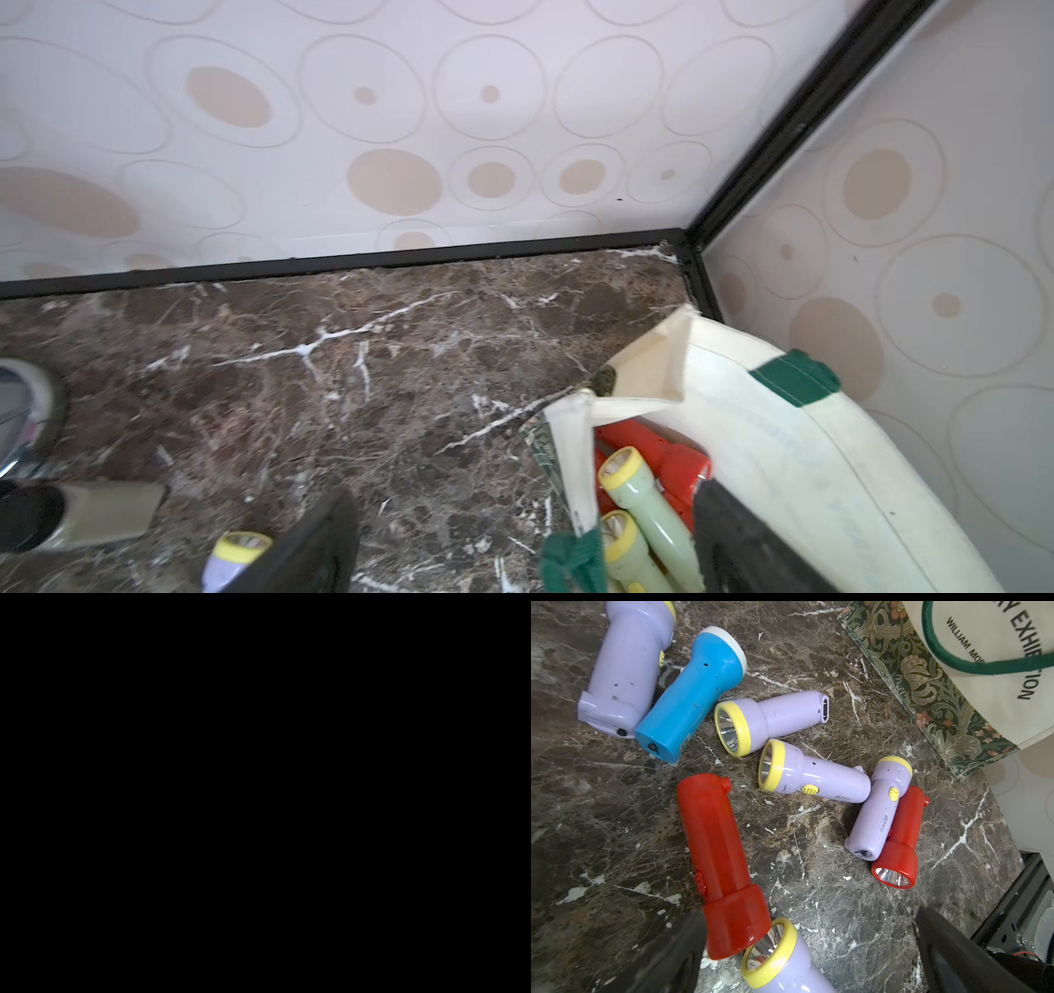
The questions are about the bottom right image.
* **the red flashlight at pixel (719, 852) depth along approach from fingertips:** 6 cm
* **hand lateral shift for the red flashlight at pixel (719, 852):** 6 cm left
